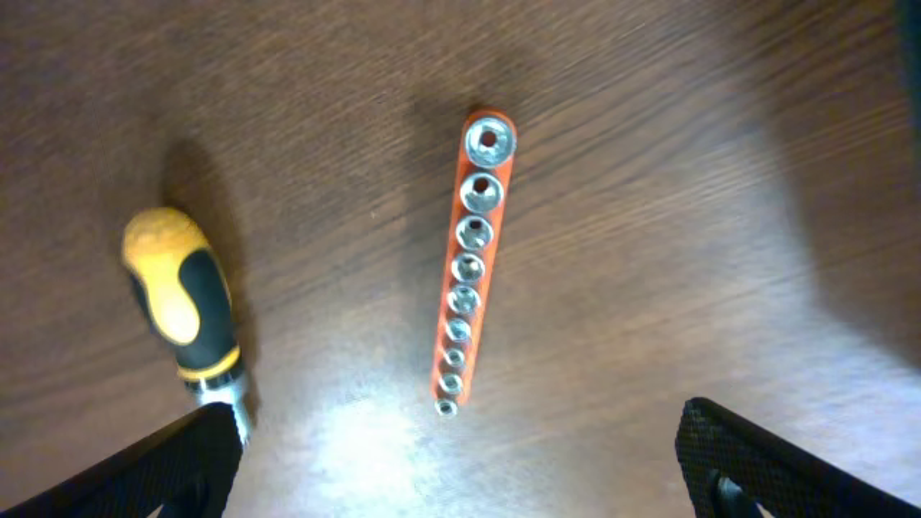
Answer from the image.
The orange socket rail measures 17 mm across.
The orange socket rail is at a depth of 146 mm.
